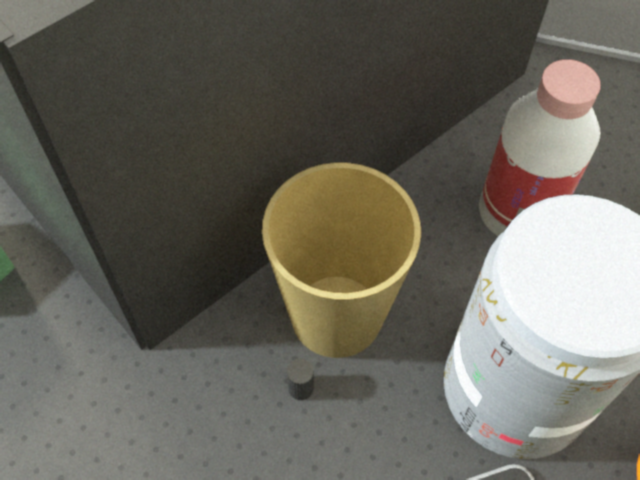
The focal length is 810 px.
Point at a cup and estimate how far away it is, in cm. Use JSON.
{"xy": [340, 253], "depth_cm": 48.6}
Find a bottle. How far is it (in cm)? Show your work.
Position in the image: (542, 144)
Edges: (500, 135), (586, 165)
Apparent size = sqrt((586 - 500)^2 + (165 - 135)^2) = 91 px
True size ≈ 5.1 cm
Depth = focal length * true size / apparent size = 810 * 5.1 / 91 = 45.4 cm
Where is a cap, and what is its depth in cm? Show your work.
Position in the image: (300, 379)
Edges: (288, 379), (313, 379)
Apparent size = 313 - 288 = 25 px
True size ≈ 1.4 cm
Depth = focal length * true size / apparent size = 810 * 1.4 / 25 = 45.4 cm
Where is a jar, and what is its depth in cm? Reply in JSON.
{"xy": [549, 327], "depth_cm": 33.1}
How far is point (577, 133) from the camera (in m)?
0.44
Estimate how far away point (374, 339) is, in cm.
48.8
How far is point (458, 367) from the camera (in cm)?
42.5
